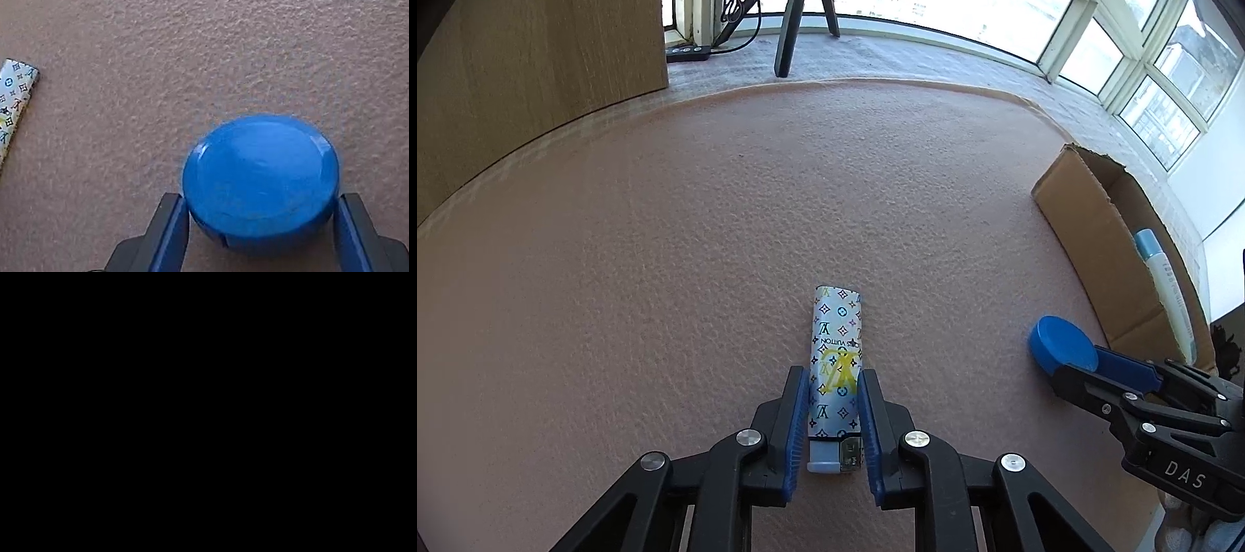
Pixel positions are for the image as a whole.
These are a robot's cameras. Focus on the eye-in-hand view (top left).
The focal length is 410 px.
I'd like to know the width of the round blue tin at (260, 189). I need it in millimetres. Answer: Just about 47 mm.
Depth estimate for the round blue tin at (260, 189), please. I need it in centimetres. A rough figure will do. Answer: It's 12 cm away.
